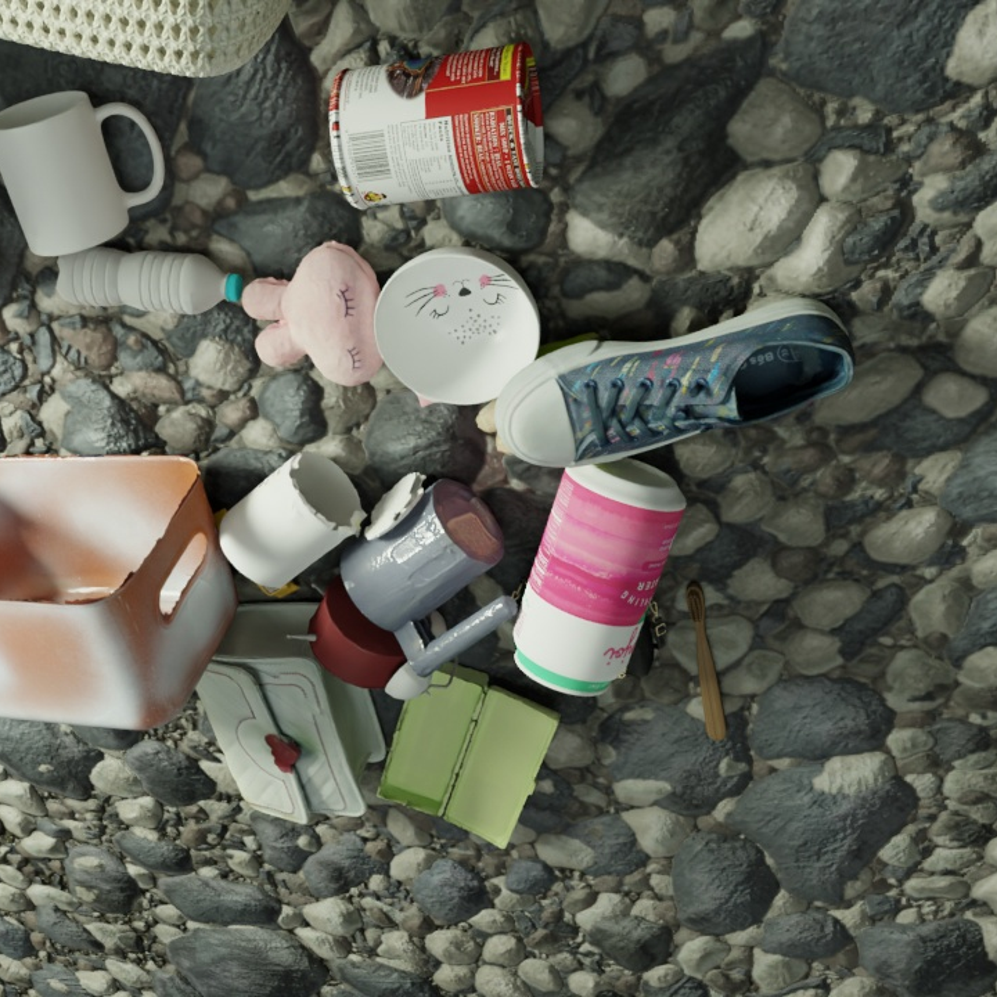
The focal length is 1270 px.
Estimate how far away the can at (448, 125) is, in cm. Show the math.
Edges: (330, 140), (542, 112)
Physical size across the view ≈ 13.3 cm
Size in the image = √((542 - 330)² + (140 - 112)²) = 214 px
Distance from the camera = focal length · physical size / size in the image = 1270 · 13.3 / 214 = 78.9 cm
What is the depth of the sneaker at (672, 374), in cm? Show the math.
Edges: (493, 424), (851, 345)
Physical size across the view ≈ 24.0 cm
Size in the image = √((851 - 493)² + (424 - 345)²) = 367 px
Distance from the camera = focal length · physical size / size in the image = 1270 · 24.0 / 367 = 83.1 cm
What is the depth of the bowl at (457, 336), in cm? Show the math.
Edges: (373, 326), (540, 326)
Physical size across the view ≈ 11.6 cm
Size in the image = 540 - 373 = 167 px
Distance from the camera = focal length · physical size / size in the image = 1270 · 11.6 / 167 = 88.2 cm
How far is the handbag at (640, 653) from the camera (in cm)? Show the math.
Edges: (521, 585), (648, 674)
Physical size across the view ≈ 12.4 cm
Size in the image = √((648 - 521)² + (674 - 585)²) = 155 px
Distance from the camera = focal length · physical size / size in the image = 1270 · 12.4 / 155 = 101.6 cm
